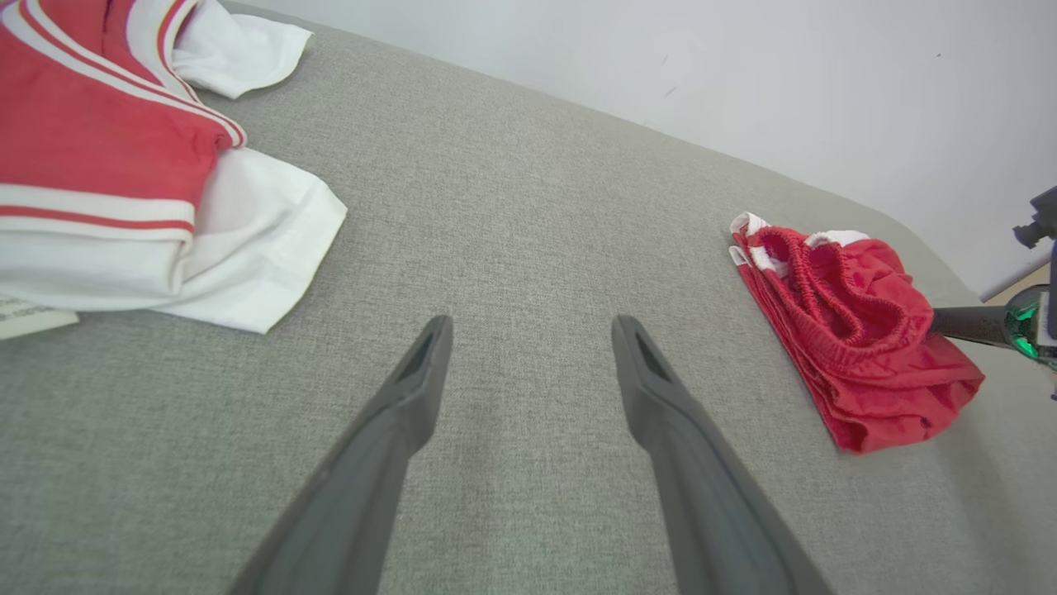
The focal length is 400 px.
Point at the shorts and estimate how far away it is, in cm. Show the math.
Location: (843, 330)
Opposite edges: (811, 236), (927, 440)
Apparent size = sqrt((927 - 811)**2 + (440 - 236)**2) = 235 px
Actual size ~ 13.1 cm
Depth = focal length * actual size / apparent size = 400 * 13.1 / 235 = 22.3 cm
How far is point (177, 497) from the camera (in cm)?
11.5
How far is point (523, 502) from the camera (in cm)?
14.6
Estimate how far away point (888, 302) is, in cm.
21.9
